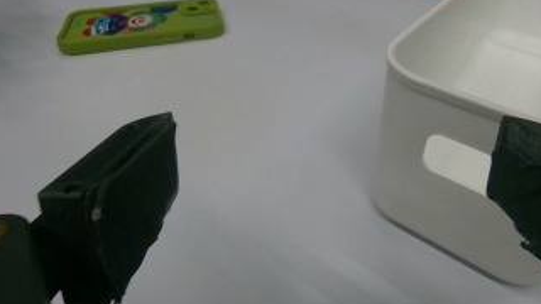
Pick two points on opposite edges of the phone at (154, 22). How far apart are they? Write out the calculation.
Actual size ≈ 14.9 cm
Edge pixels: (60, 34), (219, 14)
Size in the image = √((219 - 60)² + (34 - 14)²) = 160 px
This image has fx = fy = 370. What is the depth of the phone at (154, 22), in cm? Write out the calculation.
Distance = focal length × actual size / size in the image = 370 × 14.9 / 160 = 34.5 cm
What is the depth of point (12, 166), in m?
0.233
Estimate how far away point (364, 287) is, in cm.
17.0
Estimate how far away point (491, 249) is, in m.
0.156
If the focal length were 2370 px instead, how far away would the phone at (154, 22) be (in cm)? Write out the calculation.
Distance = focal length × actual size / size in the image = 2370 × 14.9 / 160 = 220.7 cm
